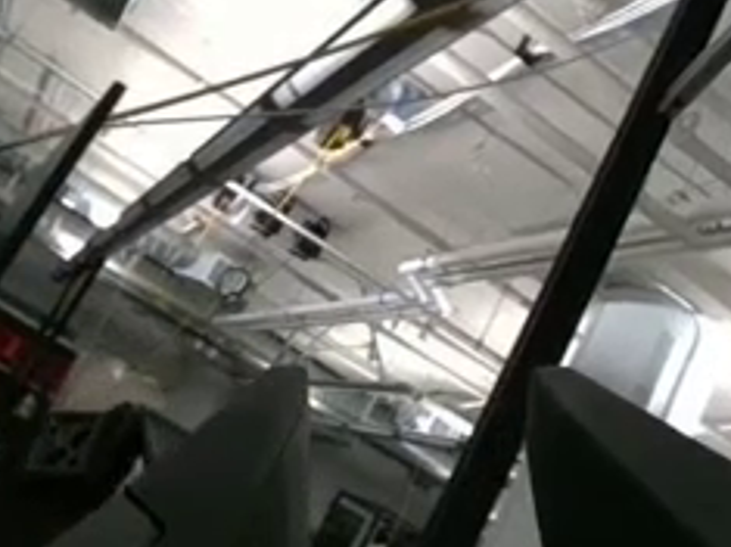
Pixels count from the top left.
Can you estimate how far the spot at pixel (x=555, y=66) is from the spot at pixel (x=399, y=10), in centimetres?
77.2 centimetres
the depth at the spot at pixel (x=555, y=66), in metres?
3.323 metres
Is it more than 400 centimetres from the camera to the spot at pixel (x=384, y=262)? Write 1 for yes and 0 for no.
1
